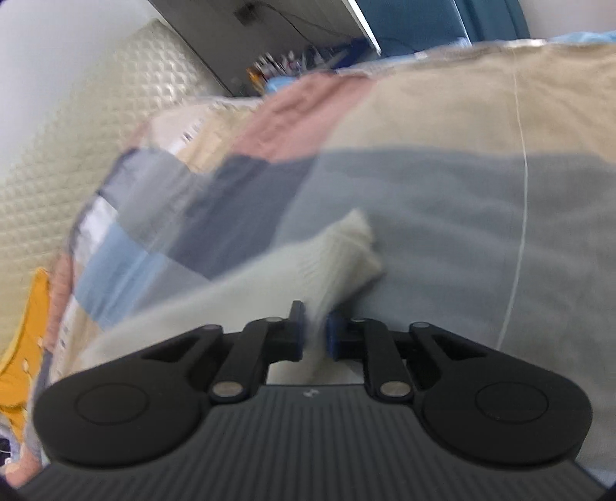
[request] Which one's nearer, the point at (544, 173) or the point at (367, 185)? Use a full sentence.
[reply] In this photo, of the point at (544, 173) and the point at (367, 185), the one closer to the camera is the point at (544, 173).
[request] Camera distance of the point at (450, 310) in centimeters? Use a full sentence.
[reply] The range from the camera to the point at (450, 310) is 12.4 cm.
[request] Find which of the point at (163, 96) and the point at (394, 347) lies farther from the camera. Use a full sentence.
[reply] As for the point at (163, 96) and the point at (394, 347), the farther away is the point at (163, 96).
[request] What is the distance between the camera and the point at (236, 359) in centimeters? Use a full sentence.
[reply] In camera coordinates, the point at (236, 359) has a depth of 6.9 cm.
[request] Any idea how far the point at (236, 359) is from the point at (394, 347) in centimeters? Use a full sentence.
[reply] A string stretched from the point at (236, 359) to the point at (394, 347) would measure 4.5 cm.
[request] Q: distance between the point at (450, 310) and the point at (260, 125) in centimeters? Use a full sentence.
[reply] A string stretched from the point at (450, 310) to the point at (260, 125) would measure 39.5 cm.
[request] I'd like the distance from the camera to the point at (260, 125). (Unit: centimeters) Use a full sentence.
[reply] The distance between the lens and the point at (260, 125) is 42.0 cm.
